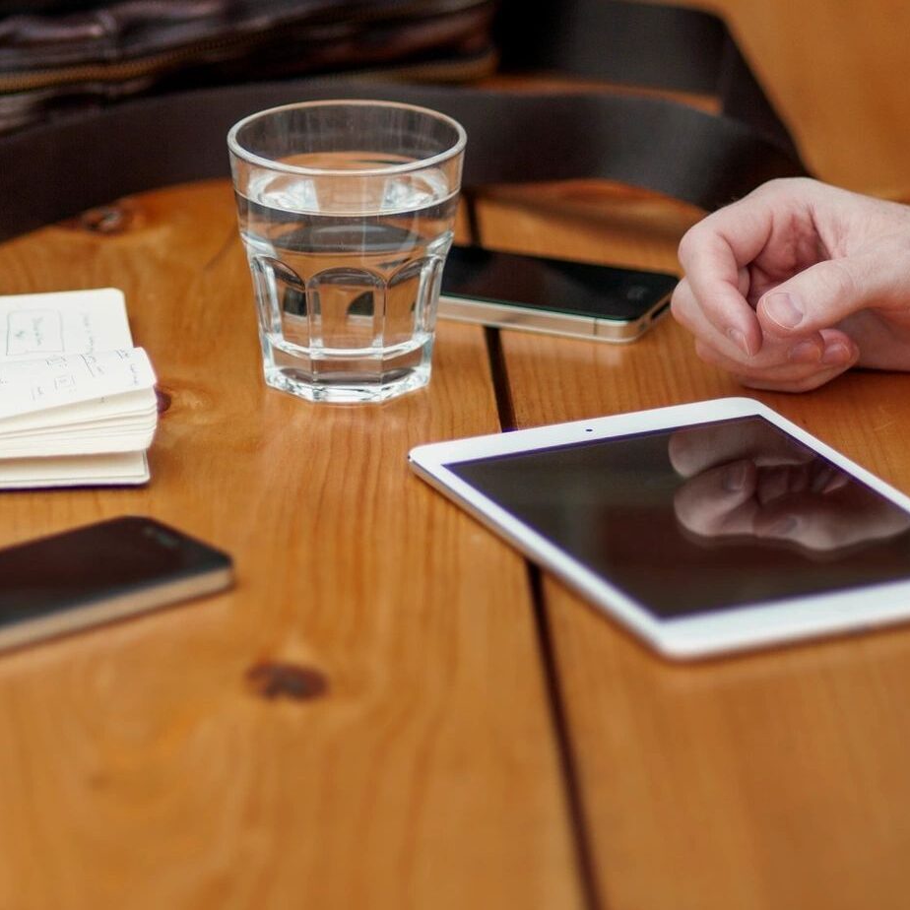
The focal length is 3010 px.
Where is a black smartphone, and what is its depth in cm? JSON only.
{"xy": [48, 589], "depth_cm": 96.7}
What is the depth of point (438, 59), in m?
1.450
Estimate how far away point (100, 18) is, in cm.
133.3
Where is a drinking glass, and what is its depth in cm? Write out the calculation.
Pixel: (347, 242)
Endpoints: (347, 102), (347, 401)
Size in pixels = 401 - 102 = 299 px
True size ≈ 11.2 cm
Distance from the camera = focal length * true size / size in pixels = 3010 * 11.2 / 299 = 112.7 cm
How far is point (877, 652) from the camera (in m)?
0.946
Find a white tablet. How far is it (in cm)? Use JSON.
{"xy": [717, 525], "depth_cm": 100.6}
